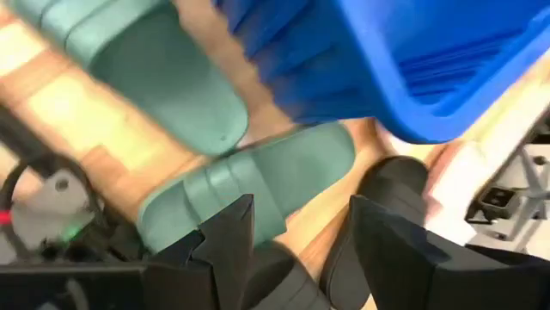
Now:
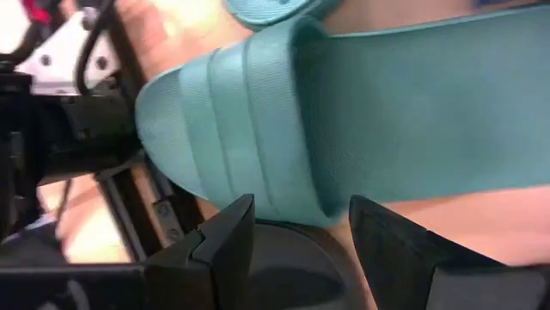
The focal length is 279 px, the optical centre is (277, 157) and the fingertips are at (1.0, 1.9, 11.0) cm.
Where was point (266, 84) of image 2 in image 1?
[248, 177]
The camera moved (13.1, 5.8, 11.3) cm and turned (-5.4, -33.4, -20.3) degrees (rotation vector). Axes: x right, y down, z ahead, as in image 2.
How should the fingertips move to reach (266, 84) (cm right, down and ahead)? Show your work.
Match in image 1: (248, 177)
Lens distortion: small
With the camera's turn undone = (248, 177) rotated by (5.4, 33.4, 20.3) degrees = (417, 170)
Parallax in x = 417 − 266 = 151 px
Pixels from centre = 417 − 277 = 140 px
Depth = (focal length × move right − pixels from centre × move ahead) ÷ parallax = (279 × 13.1 − 140 × 11.3) ÷ 151 = (3654.9 − 1582) ÷ 151 = 2072.9 ÷ 151 = 13.7 cm
Right of the camera = (x − centre x) × depth ÷ focal length = (266 − 277) × 13.7 ÷ 279 = -0.5 cm
Down from the camera = (y − centre y) × depth ÷ focal length = (84 − 157) × 13.7 ÷ 279 = -3.6 cm
From the fingertips = (right, down, depth) − fingertips = (-0.5, -3.6, 13.7) − (1.0, 1.9, 11.0) = (-1.5, -5.5, 2.7) cm
Between the fingers? no
